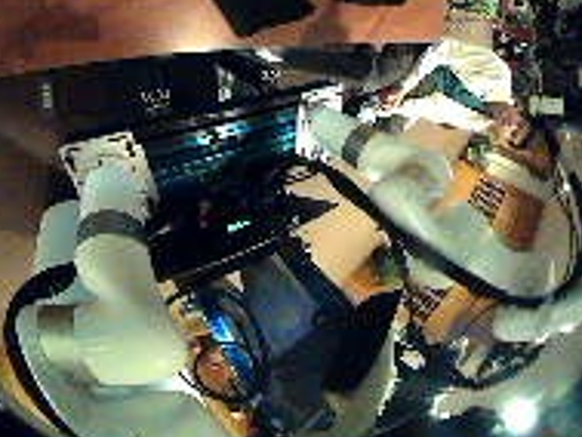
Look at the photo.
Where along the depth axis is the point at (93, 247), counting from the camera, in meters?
0.227 m.

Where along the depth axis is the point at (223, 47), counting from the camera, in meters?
0.248 m.

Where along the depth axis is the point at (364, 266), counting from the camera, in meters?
4.857 m.

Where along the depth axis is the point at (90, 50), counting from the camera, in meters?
0.164 m.

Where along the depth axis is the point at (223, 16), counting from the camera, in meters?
0.214 m.

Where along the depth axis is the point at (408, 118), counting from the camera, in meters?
1.136 m.

